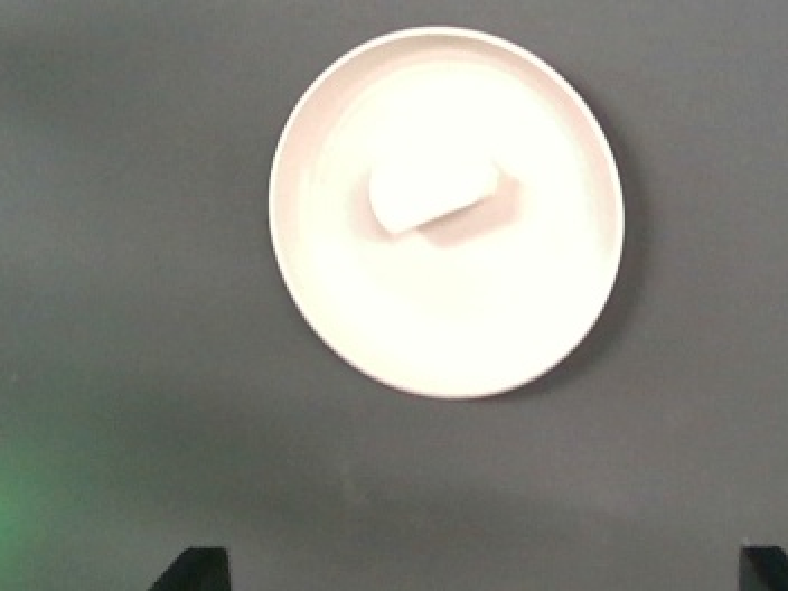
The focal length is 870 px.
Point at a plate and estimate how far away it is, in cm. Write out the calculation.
Position in the image: (446, 200)
Edges: (446, 27), (446, 397)
Apparent span = 397 - 27 = 370 px
Real span ≈ 19.5 cm
Distance from the camera = focal length × real span / apparent span = 870 × 19.5 / 370 = 45.9 cm
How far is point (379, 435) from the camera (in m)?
0.506
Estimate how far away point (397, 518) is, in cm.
51.3
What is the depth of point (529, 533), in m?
0.498
